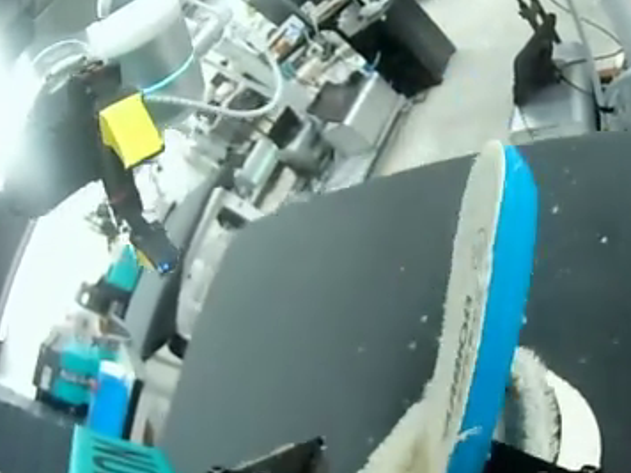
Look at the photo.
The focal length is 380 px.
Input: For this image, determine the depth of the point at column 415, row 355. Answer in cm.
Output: about 21.1 cm
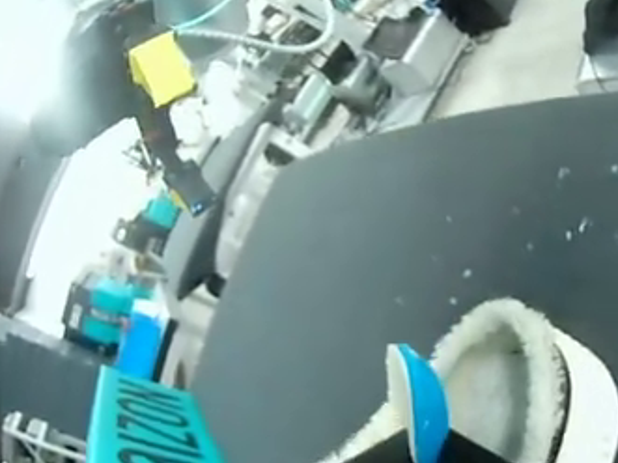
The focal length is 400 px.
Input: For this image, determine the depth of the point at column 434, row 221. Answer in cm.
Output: about 26.5 cm
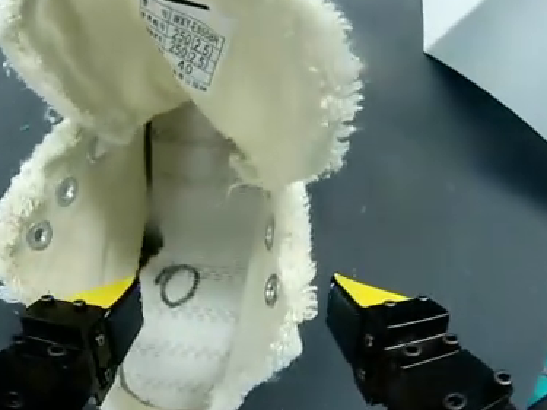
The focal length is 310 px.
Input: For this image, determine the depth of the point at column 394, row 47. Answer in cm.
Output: about 20.5 cm
